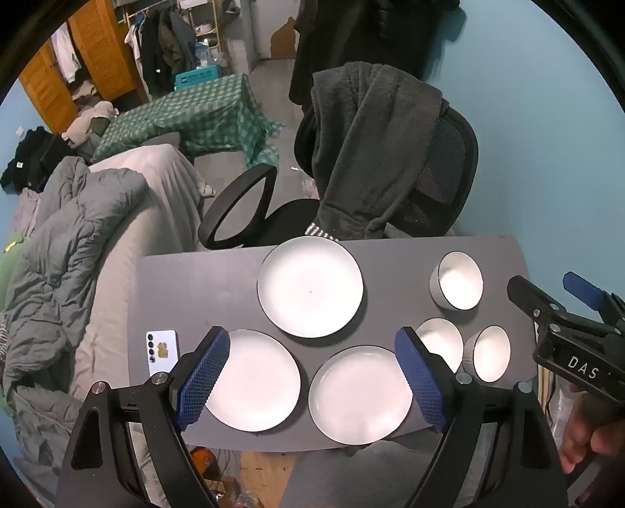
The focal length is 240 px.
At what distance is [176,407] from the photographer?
0.063m

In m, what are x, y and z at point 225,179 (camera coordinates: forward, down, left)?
(1.314, -0.500, 0.518)

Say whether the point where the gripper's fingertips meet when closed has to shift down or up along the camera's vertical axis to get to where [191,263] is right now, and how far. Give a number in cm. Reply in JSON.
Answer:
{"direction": "up", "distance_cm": 3.4}

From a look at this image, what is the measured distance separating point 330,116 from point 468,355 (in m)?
0.546

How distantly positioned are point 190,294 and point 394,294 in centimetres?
38.6

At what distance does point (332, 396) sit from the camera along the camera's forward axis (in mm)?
356

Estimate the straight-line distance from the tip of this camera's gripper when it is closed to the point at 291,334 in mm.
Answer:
264

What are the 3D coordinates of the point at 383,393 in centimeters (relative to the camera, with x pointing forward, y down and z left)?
(35.8, 22.5, -12.3)

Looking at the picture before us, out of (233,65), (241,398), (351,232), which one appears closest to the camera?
(241,398)

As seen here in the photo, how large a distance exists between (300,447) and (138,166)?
118.2 centimetres

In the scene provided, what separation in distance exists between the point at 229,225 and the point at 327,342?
100.0 cm

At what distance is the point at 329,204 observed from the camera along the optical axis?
601mm

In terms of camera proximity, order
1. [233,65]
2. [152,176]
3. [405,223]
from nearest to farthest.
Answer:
[405,223]
[152,176]
[233,65]

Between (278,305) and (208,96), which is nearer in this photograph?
(278,305)

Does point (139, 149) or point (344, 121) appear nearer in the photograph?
point (344, 121)

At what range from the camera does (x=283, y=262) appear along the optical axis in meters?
0.423

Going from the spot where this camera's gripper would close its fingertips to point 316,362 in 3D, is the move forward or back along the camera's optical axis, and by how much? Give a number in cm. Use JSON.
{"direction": "forward", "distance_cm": 25.2}

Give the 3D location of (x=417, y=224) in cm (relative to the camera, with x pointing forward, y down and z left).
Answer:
(50.9, -8.9, -24.2)

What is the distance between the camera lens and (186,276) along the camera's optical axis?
0.428m

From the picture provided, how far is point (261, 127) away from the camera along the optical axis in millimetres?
1430

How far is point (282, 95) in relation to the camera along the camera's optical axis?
1.639 metres

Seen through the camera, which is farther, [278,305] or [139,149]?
[139,149]

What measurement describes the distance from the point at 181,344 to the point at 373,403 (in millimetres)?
361

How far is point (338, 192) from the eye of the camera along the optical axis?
1.829 ft

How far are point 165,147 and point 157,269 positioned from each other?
87.5 cm

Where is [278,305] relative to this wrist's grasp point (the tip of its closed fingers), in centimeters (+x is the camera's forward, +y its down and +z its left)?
(27.3, 3.7, 5.7)

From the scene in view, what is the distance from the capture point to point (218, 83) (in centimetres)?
116.9
